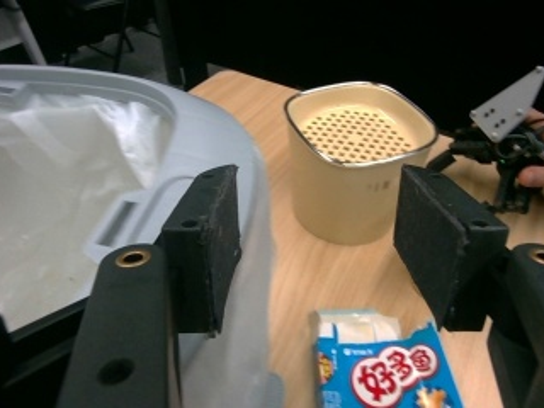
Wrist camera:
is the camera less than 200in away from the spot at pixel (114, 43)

yep

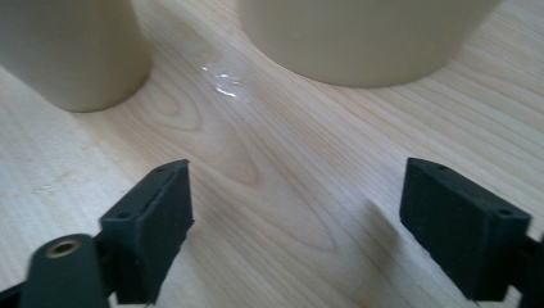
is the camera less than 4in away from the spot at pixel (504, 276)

yep

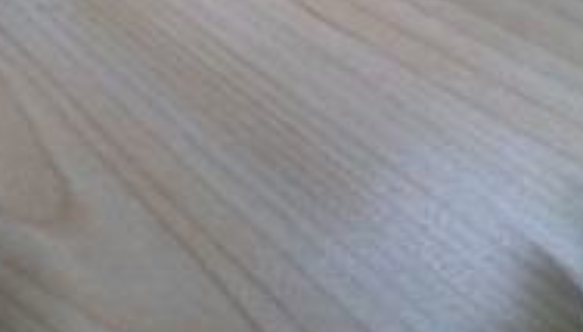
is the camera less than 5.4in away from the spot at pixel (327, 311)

yep

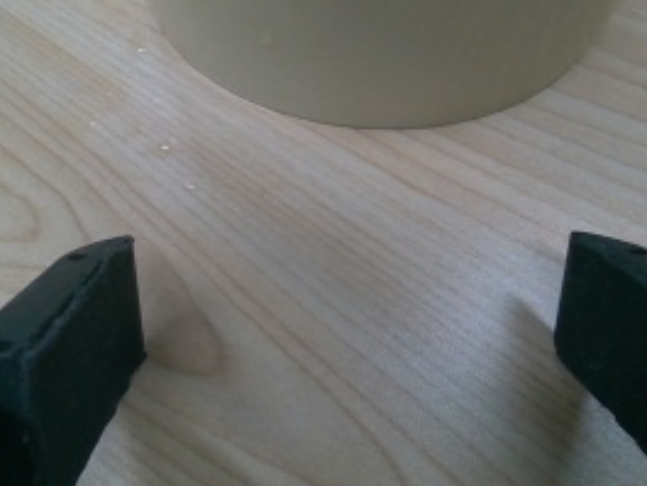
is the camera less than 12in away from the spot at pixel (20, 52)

yep

